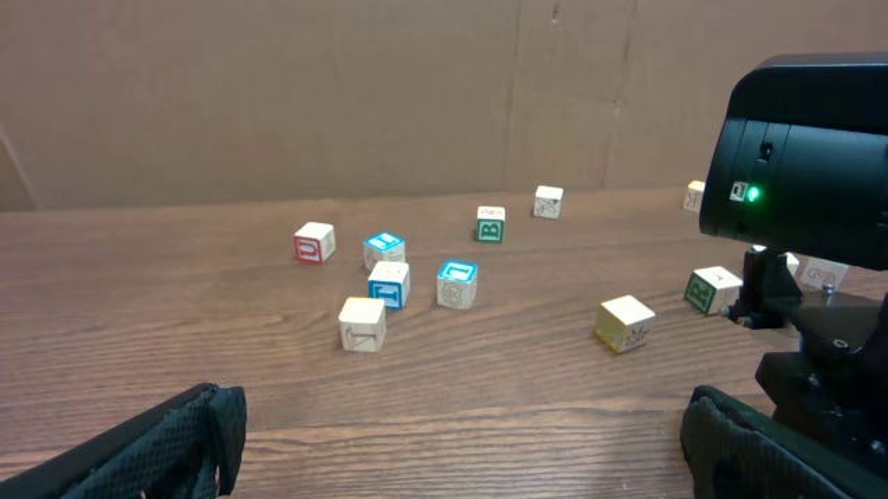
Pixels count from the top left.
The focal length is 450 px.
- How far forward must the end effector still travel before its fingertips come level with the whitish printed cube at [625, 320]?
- Approximately 21.3cm.
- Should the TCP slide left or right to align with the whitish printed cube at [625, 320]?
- My answer: right.
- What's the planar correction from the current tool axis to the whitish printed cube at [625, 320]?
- Go 13.7cm to the right and 12.6cm down.
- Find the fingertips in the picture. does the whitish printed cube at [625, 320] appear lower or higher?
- In the picture, the whitish printed cube at [625, 320] appears higher than the fingertips.
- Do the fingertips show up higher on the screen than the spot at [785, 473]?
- Yes.
